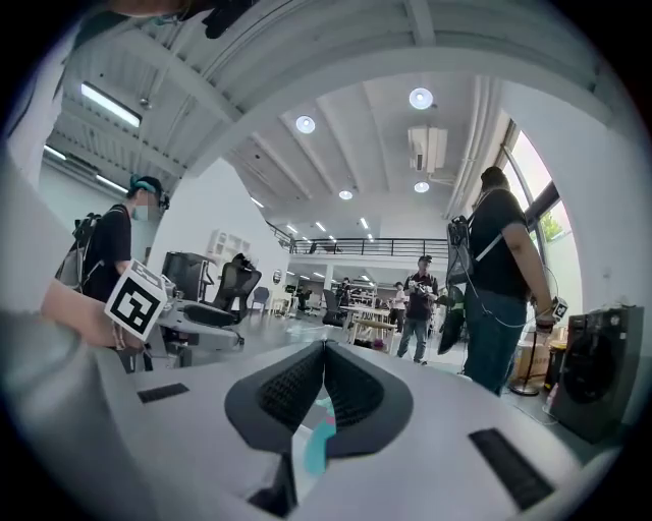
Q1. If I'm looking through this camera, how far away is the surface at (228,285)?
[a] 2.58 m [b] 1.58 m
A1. [b]

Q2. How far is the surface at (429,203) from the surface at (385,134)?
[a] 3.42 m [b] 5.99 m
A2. [a]

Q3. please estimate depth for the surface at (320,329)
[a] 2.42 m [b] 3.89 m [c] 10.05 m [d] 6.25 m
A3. [b]

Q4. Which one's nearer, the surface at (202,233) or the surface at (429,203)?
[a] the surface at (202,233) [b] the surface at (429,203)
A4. [a]

